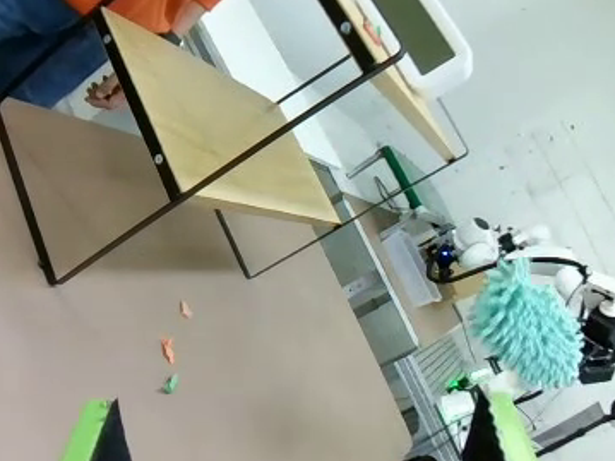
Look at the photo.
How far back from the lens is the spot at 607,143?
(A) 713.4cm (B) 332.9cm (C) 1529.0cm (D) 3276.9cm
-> (B) 332.9cm
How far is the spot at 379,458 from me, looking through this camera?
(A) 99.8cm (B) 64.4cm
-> (A) 99.8cm
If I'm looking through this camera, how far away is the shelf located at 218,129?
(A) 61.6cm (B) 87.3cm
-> (A) 61.6cm
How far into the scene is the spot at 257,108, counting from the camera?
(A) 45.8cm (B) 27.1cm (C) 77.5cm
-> (C) 77.5cm
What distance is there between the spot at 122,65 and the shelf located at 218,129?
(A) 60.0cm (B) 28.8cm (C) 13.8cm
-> (C) 13.8cm
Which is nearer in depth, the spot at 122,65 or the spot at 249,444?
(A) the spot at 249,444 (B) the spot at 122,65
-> (B) the spot at 122,65
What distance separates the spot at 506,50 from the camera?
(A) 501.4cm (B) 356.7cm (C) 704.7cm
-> (B) 356.7cm
